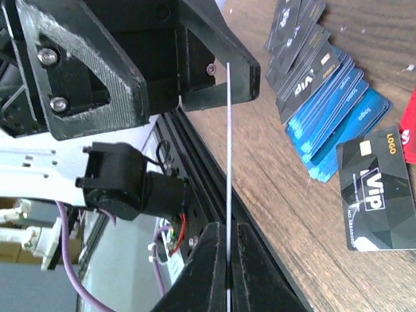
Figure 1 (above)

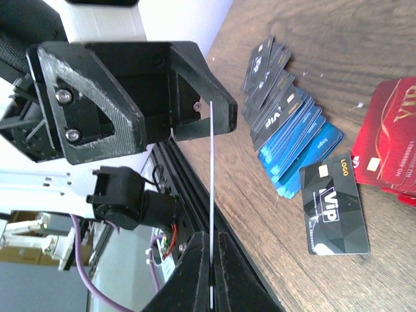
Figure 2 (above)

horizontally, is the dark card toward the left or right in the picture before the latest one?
right
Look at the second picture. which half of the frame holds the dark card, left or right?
right
